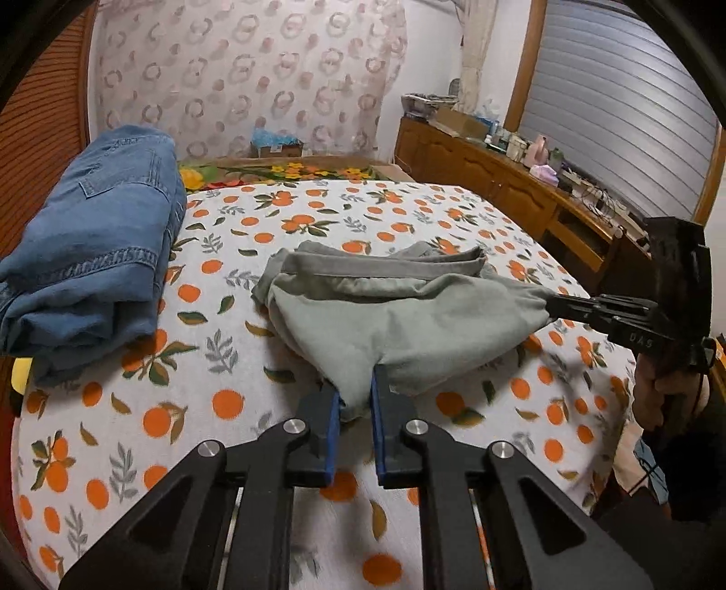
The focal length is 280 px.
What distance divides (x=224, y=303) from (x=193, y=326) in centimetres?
3.1

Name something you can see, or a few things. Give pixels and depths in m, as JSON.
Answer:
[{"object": "wooden sideboard", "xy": [522, 186], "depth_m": 1.184}, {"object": "orange-print bed sheet", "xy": [218, 372], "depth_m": 0.160}]

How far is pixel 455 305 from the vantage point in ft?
0.485

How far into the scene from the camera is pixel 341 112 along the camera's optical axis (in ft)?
5.573

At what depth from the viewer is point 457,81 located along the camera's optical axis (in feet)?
5.389

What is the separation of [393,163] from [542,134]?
4.157ft

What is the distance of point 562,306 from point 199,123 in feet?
6.791

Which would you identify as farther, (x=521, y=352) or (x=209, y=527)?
(x=521, y=352)

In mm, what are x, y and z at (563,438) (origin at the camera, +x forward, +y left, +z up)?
(157, -163, -104)

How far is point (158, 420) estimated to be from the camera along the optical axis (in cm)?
12.8

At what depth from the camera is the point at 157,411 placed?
131 mm

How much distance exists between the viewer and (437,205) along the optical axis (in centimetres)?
40.7

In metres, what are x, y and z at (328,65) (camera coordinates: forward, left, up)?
(1.405, 0.190, 1.667)

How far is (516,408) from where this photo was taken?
6.88 inches

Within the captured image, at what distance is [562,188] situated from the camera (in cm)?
120.4

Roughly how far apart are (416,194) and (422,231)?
0.413ft

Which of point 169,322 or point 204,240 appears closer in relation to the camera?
point 169,322

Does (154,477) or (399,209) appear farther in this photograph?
(399,209)
